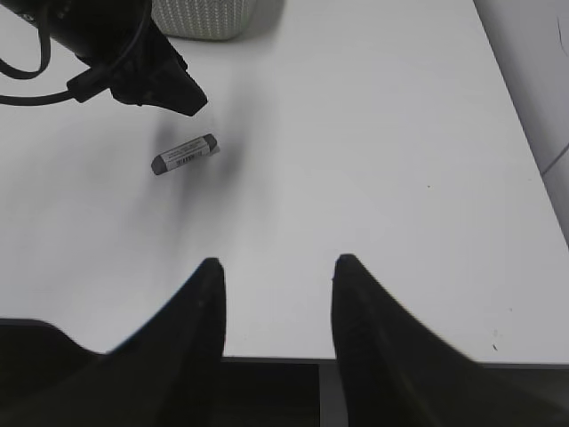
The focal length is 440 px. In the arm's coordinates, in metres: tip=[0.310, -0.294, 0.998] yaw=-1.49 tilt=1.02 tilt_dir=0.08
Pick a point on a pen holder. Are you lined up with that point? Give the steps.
Pen holder: at (202, 20)
Spot straight below the gripper: (276, 412)
Error right in the image ~ -0.079 m
Error up in the image ~ 0.388 m
Image right, in the arm's axes = (cos(yaw), sin(yaw)) = (cos(-1.49), sin(-1.49)) = (0.081, -0.997)
Image up, in the arm's axes = (-sin(yaw), cos(yaw)) = (0.997, 0.081)
Move = error right * image right + error up * image up = -0.079 * (0.081, -0.997) + 0.388 * (0.997, 0.081) = (0.380, 0.110) m
Goal = tip + move = (0.310, -0.294) + (0.380, 0.110) = (0.690, -0.184) m
Distance to move = sqrt(0.380**2 + 0.110**2) = 0.396 m
Lined up (within 0.02 m)? 0.396 >= 0.02, so no
